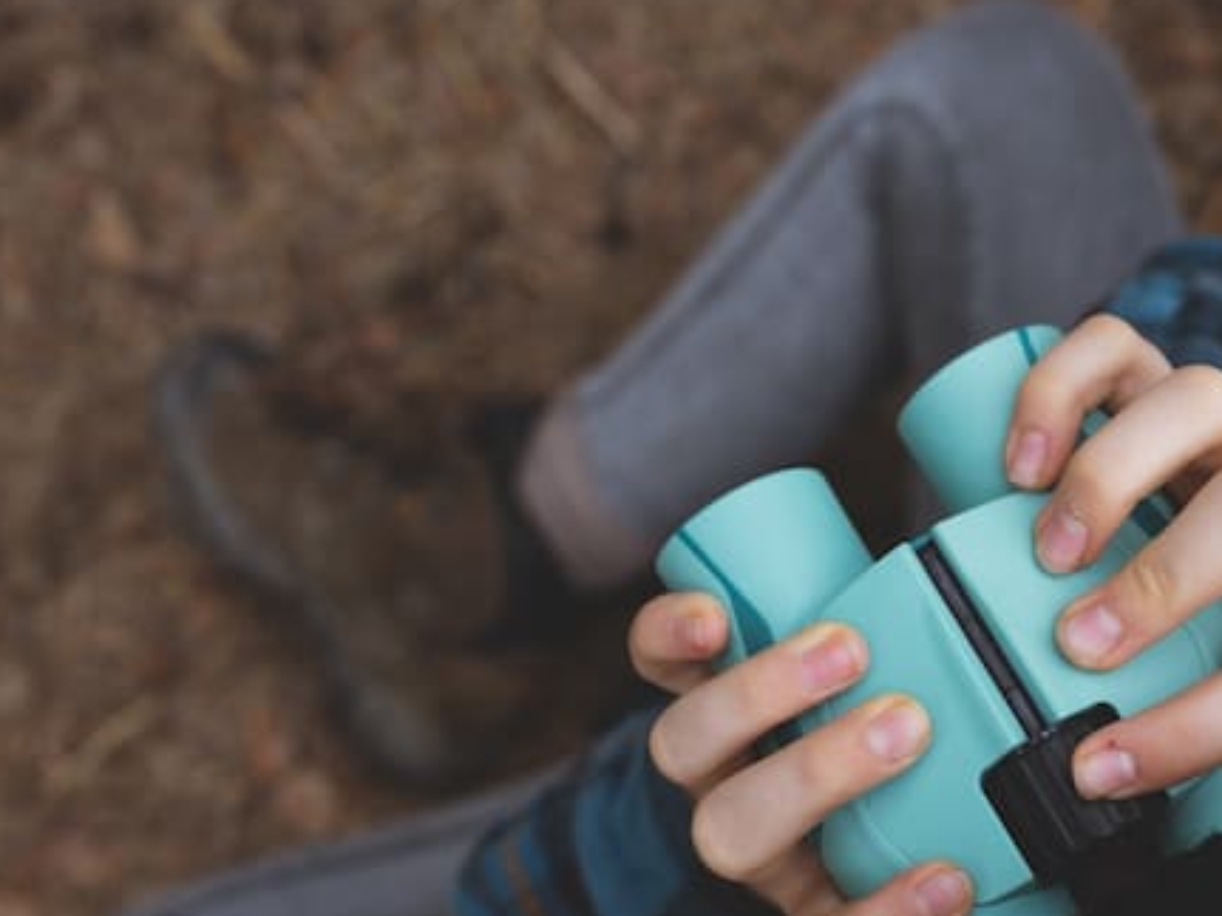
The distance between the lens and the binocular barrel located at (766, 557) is 532 mm.
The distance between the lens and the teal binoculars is 509 mm.
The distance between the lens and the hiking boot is 893 mm.
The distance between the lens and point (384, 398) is 971 mm.
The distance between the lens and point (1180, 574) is 513 mm.
